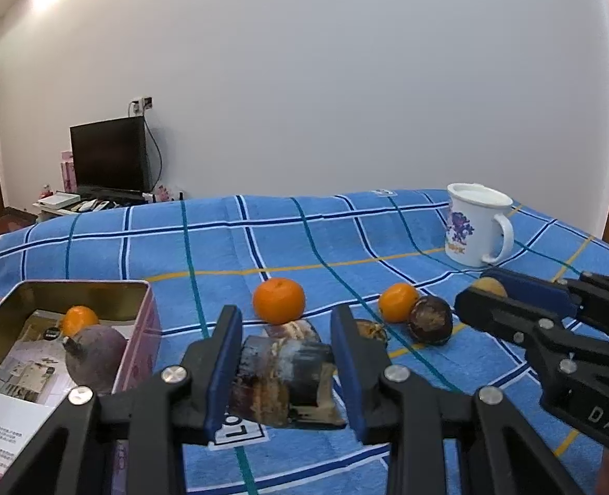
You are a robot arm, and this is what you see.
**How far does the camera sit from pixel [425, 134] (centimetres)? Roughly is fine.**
Roughly 119 cm.

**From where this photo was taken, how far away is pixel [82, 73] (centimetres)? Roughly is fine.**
Roughly 162 cm.

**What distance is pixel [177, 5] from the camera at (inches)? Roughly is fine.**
Roughly 50 in.

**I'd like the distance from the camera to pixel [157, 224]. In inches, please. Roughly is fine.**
Roughly 14 in.

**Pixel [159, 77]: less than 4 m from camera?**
Yes.

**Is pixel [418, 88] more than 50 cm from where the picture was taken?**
Yes.

